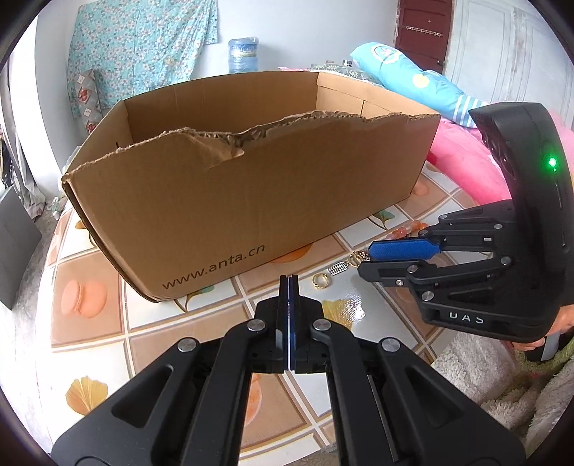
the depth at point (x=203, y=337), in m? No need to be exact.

About 0.12 metres.

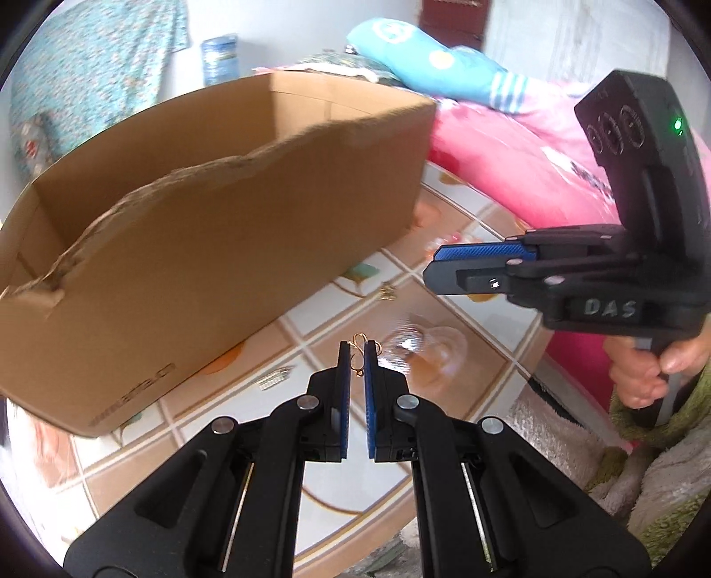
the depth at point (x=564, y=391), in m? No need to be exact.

About 0.30 metres.

